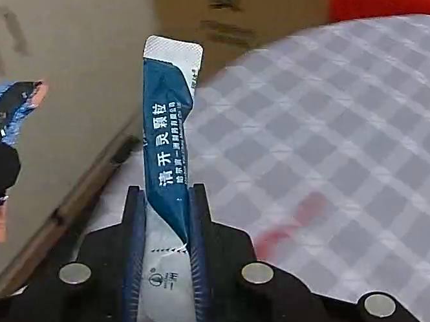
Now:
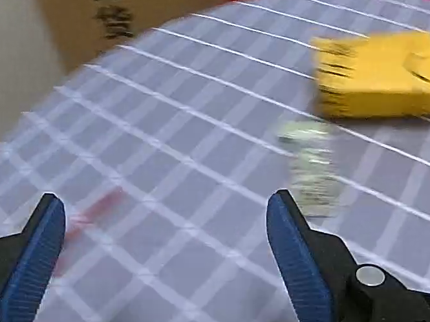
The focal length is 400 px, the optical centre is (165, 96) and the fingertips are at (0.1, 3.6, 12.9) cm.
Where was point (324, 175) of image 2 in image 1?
out of view
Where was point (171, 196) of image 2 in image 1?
[370, 205]
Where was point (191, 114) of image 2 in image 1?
[376, 127]
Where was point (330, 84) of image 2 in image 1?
out of view
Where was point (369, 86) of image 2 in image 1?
out of view
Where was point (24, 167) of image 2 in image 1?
[210, 151]
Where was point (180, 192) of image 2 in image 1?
[377, 203]
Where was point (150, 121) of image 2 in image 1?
[340, 125]
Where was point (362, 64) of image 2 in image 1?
out of view
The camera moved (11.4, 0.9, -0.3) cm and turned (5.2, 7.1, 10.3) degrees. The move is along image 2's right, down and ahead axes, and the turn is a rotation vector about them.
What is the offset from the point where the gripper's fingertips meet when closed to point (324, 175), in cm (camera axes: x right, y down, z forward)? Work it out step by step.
Same point in image 1: out of view, so can't triangulate
Estimated depth ≈ 22.7 cm
Right of the camera ≈ 9.7 cm
Down from the camera ≈ 4.8 cm
From the fingertips = (right, down, depth) − fingertips = (9.7, 4.8, 22.7) − (0.1, 3.6, 12.9) = (9.6, 1.2, 9.8) cm
Is that point where the fingertips would close? no
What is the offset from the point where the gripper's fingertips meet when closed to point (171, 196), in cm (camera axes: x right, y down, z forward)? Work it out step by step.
Same point in image 1: (370, 205)
Lens distortion: too large to triangulate
Estimated depth ≈ 24.3 cm
Right of the camera = (x − centre x) × depth ÷ focal length = (171 − 165) × 24.3 ÷ 400 = 0.4 cm
Down from the camera = (y − centre y) × depth ÷ focal length = (196 − 96) × 24.3 ÷ 400 = 6.1 cm
From the fingertips = (right, down, depth) − fingertips = (0.4, 6.1, 24.3) − (0.1, 3.6, 12.9) = (0.3, 2.5, 11.4) cm
Is that point where the fingertips would close? no
